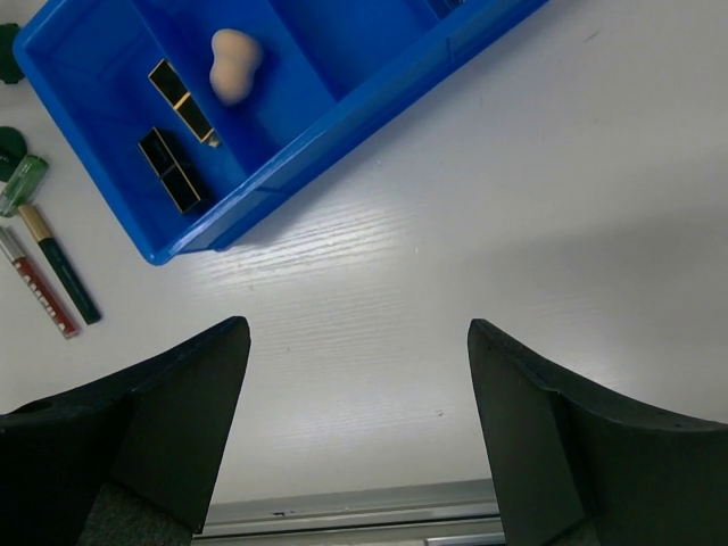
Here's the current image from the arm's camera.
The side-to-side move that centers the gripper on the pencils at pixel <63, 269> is 29.4 cm to the left.
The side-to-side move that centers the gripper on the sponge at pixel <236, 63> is 10.0 cm to the left.
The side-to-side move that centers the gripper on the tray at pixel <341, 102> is 1.5 cm to the left.
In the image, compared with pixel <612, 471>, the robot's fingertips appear higher.
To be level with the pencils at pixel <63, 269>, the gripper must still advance 19.0 cm.
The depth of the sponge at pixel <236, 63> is 33.5 cm.
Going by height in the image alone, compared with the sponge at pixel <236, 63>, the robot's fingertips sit lower.
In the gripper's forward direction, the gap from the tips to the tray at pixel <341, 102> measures 17.3 cm.
